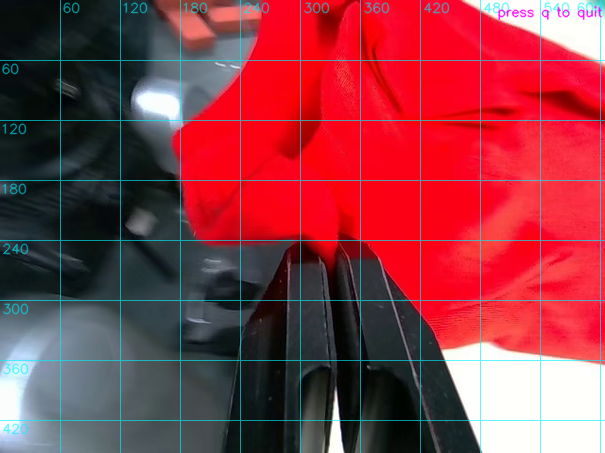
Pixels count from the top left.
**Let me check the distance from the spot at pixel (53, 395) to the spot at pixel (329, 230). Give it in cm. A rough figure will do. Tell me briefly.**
I'd say 23 centimeters.

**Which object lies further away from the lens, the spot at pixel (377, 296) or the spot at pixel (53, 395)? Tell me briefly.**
Probably the spot at pixel (53, 395).

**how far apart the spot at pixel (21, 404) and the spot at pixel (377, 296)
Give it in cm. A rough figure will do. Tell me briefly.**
The distance is about 24 centimeters.

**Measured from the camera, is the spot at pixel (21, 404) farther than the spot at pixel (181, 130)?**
Yes.

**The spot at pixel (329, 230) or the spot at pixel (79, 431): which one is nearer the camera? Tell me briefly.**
The spot at pixel (329, 230) sits closer.

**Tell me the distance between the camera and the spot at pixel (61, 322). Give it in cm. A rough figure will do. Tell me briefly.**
Maybe 24 centimeters.

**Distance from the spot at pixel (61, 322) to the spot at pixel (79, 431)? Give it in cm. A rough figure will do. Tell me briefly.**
approx 7 centimeters

